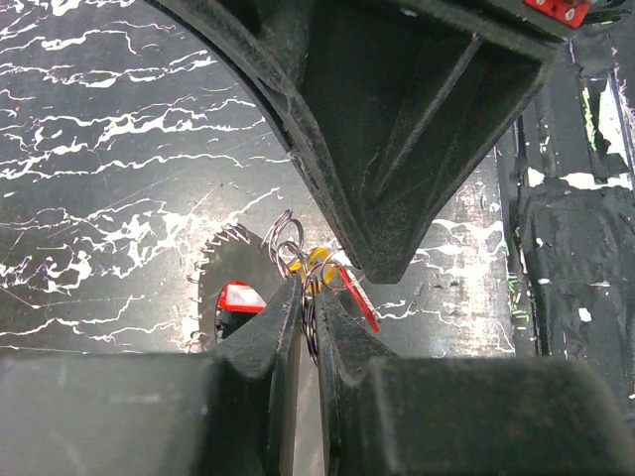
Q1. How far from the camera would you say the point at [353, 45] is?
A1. about 8.4 cm

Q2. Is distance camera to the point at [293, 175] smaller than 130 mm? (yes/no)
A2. no

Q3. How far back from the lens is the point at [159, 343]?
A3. about 27.8 cm

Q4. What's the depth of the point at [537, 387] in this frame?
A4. about 3.2 cm

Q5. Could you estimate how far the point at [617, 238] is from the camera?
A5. about 24.3 cm

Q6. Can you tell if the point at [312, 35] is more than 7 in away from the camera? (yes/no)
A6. no

